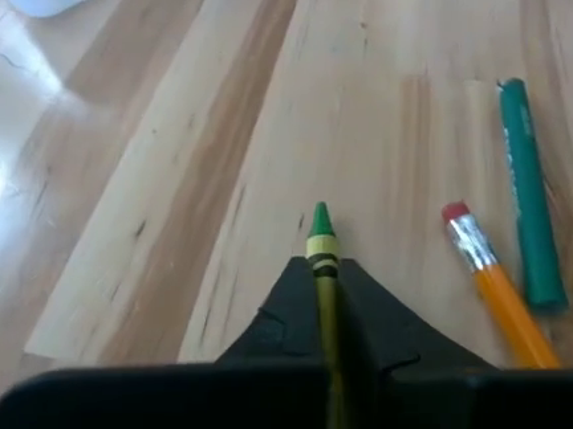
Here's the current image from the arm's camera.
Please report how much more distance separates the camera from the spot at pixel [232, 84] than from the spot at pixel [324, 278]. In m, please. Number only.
0.040
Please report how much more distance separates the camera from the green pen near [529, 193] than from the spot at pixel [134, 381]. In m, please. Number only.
0.062
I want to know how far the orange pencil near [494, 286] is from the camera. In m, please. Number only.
0.089
